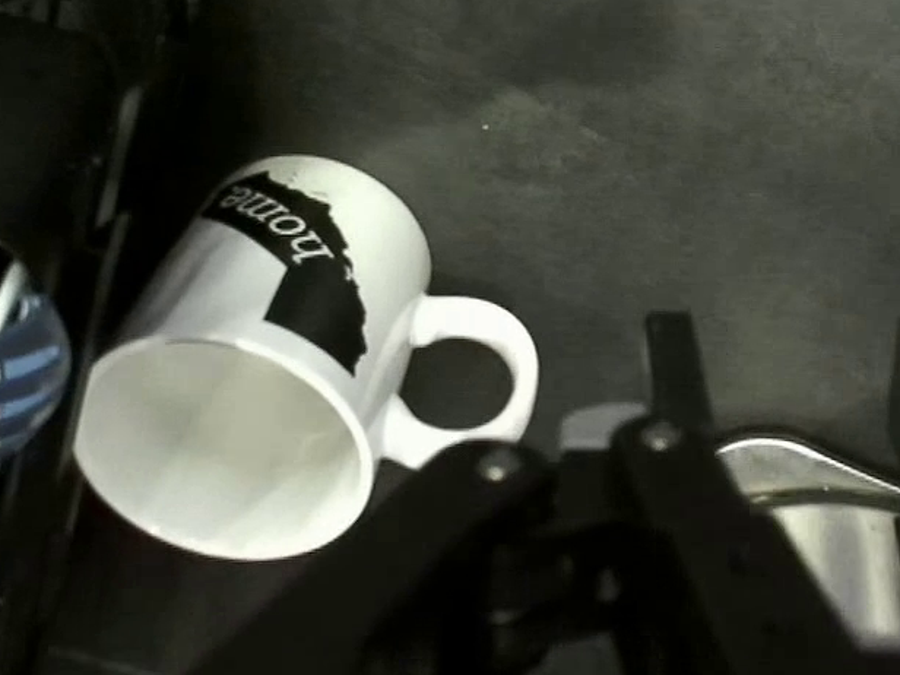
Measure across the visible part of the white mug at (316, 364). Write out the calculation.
Actual span ≈ 12.7 cm
Endpoints: (147, 530), (429, 254)
Span in the image = √((429 − 147)² + (530 − 254)²) = 395 px
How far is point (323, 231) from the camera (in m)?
0.337
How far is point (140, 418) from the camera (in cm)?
30.2
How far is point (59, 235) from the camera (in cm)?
23.9
